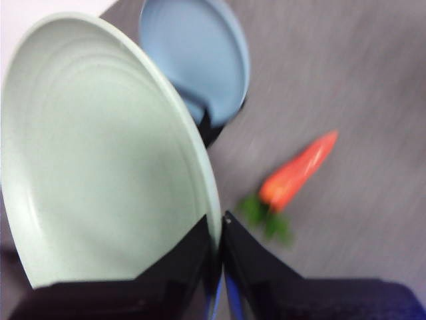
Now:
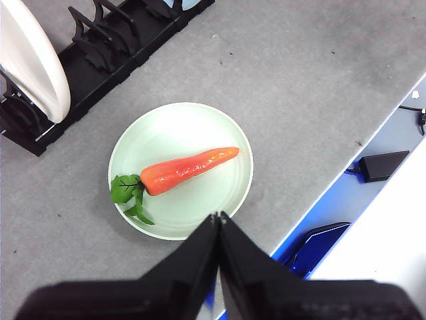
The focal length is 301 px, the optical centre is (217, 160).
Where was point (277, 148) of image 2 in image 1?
hidden
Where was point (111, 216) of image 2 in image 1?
out of view
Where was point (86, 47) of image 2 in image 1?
hidden
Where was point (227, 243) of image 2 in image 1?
on the gripper
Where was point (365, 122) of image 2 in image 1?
out of view
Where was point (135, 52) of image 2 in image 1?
hidden
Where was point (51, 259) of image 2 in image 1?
out of view
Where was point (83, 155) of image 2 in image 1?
hidden
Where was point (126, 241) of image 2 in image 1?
out of view
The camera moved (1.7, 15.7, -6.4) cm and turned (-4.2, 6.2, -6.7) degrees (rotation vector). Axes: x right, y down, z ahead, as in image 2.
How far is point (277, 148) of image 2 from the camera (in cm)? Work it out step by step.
In image 1: hidden, so can't triangulate
Estimated depth ≈ 44.4 cm
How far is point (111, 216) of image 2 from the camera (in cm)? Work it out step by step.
In image 1: out of view, so can't triangulate
Estimated depth ≈ 42.7 cm
